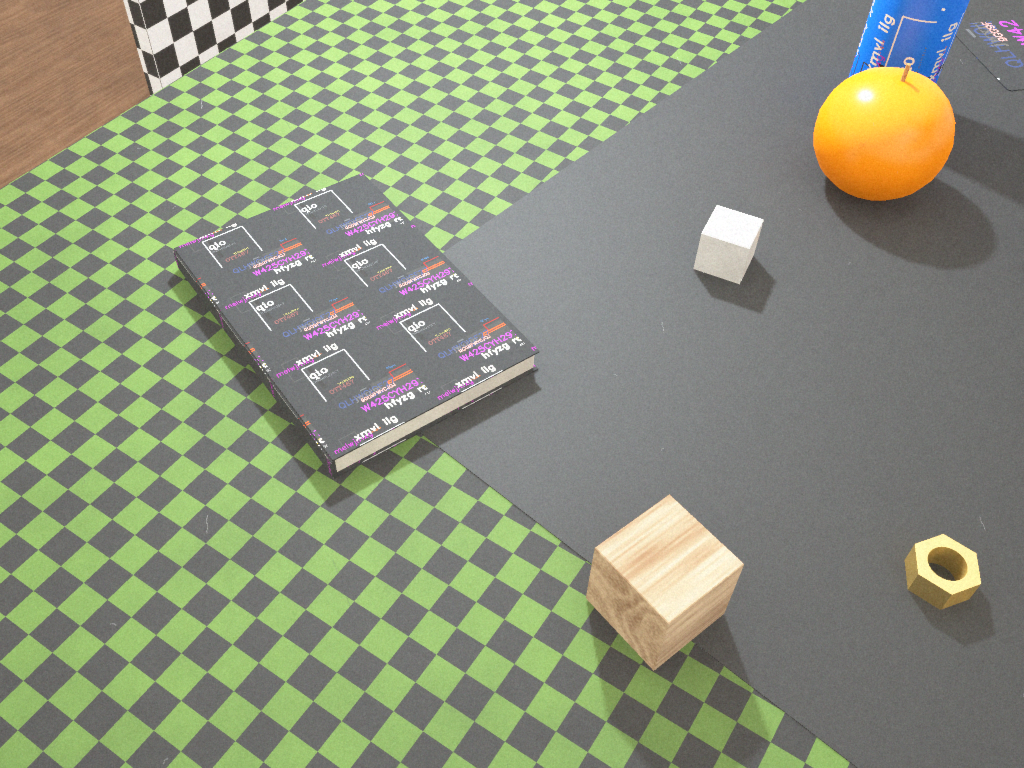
Say whether the cube near column 662, row 580 is located less than 720 millimetres from the camera that shot this.
Yes
Would you say the book near column 354, row 320 or the nut near column 952, row 562 is farther from the camera?
The book
Could you estimate how far the spot at pixel column 999, row 663 is from the camera, in millimetres?
404 millimetres
In this image, which is closer: the spot at pixel column 379, row 126 or the spot at pixel column 471, row 395?
The spot at pixel column 471, row 395
Which would the camera see as farther away: the spot at pixel column 641, row 608 or the spot at pixel column 500, row 379?
The spot at pixel column 500, row 379
